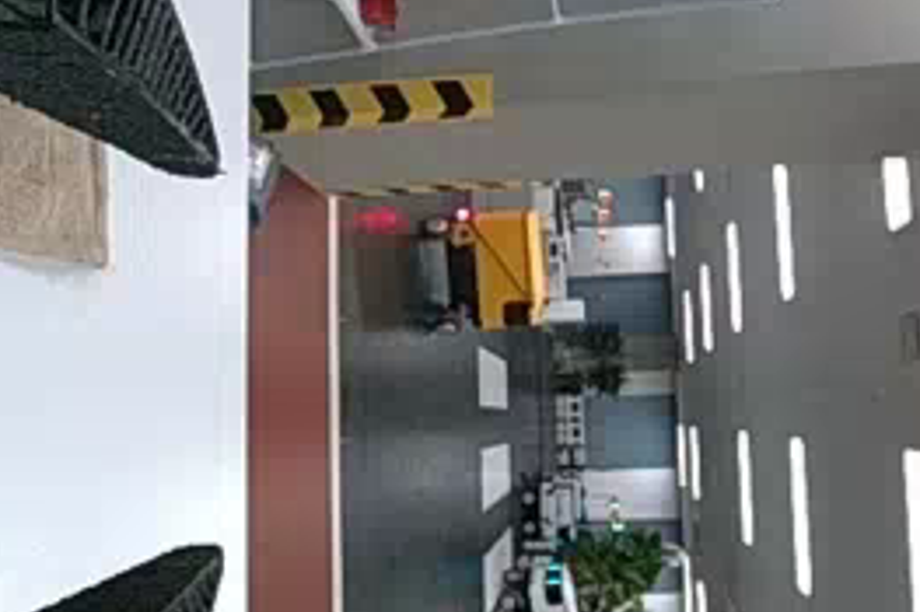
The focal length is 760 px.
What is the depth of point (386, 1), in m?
2.023
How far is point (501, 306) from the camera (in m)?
4.849
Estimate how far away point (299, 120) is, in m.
2.310
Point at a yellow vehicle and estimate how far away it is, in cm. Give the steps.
Position in the image: (477, 246)
Opposite edges: (479, 216), (490, 331)
Apparent span = sqrt((490 - 479)**2 + (331 - 216)**2) = 116 px
True span ~ 72.9 cm
Depth = focal length * true span / apparent span = 760 * 72.9 / 116 = 477.6 cm
